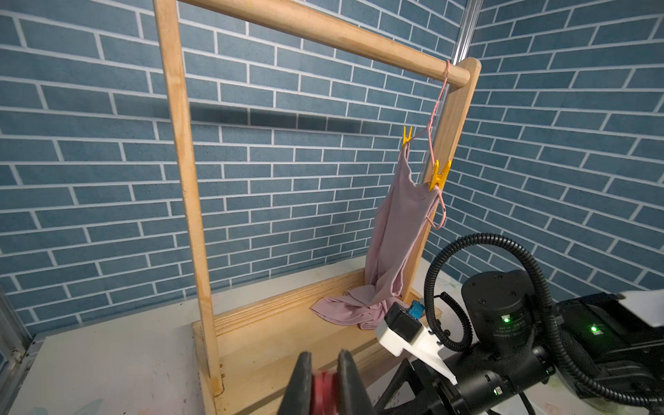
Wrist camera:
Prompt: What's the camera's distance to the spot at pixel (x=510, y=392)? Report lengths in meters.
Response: 0.241 meters

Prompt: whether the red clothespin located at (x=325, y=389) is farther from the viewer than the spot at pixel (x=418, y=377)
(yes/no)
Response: No

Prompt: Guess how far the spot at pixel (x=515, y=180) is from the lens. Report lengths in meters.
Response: 0.708 meters

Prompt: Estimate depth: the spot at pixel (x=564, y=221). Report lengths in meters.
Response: 0.630 meters

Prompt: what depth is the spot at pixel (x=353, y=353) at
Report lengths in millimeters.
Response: 526 millimeters

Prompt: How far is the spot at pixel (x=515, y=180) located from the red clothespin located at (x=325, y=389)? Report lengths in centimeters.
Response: 87.6 centimeters

